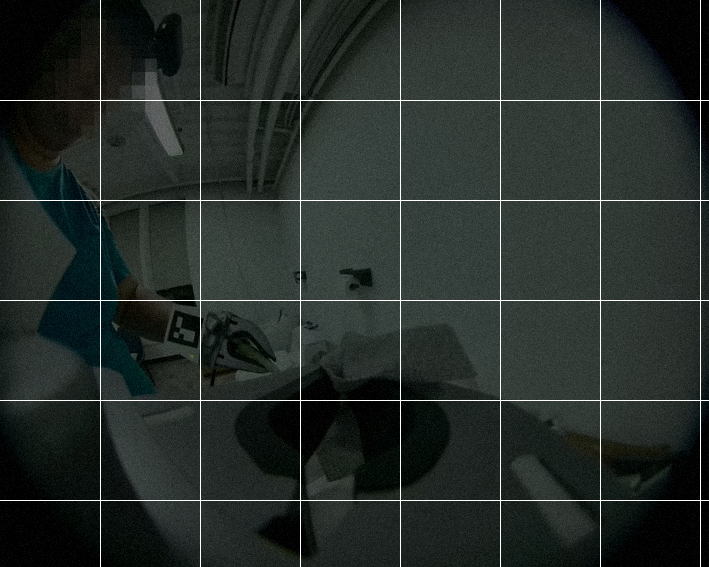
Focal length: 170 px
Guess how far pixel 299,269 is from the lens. 1.99 m.
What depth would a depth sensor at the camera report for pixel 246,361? 0.26 m.
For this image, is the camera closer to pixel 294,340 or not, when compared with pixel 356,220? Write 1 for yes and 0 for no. 0
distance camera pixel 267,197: 2.56 m.
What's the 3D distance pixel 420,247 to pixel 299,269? 1.66 m.
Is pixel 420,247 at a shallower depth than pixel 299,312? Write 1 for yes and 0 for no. 1
